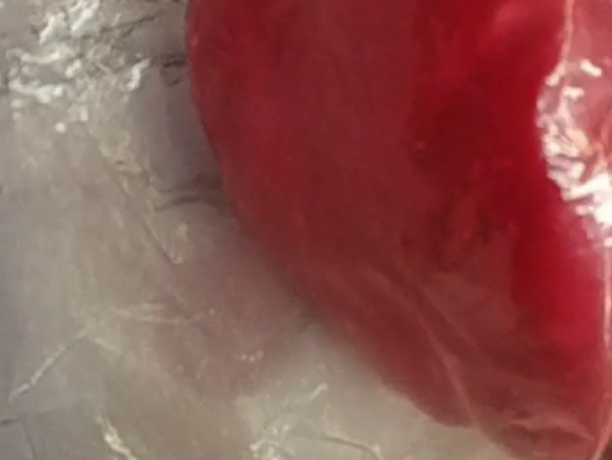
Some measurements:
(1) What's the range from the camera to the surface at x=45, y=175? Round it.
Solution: Roughly 9 centimetres from the viewpoint.
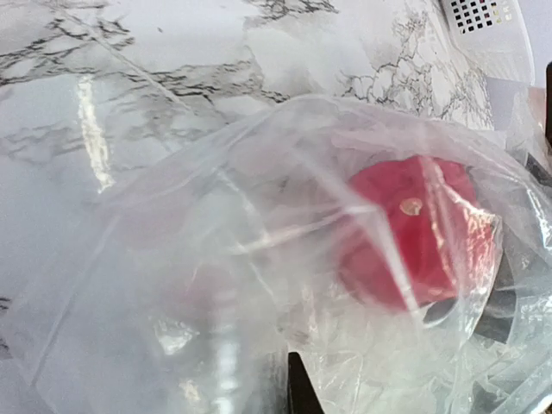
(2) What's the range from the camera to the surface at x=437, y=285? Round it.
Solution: Roughly 10 centimetres from the viewpoint.
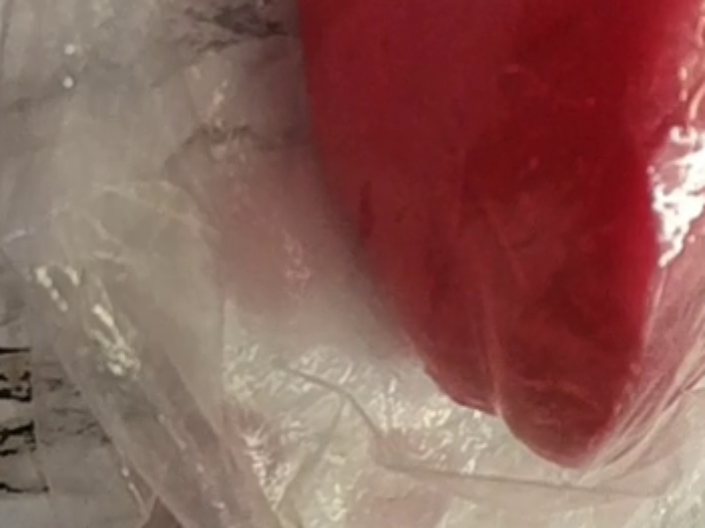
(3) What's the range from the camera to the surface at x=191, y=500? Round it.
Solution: Roughly 10 centimetres from the viewpoint.
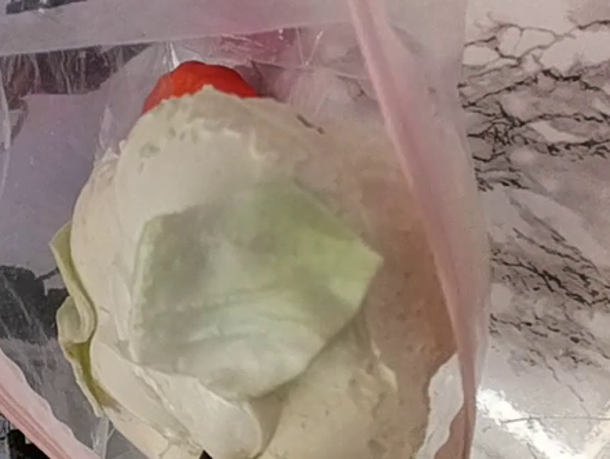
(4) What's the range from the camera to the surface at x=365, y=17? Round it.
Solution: Roughly 15 centimetres from the viewpoint.
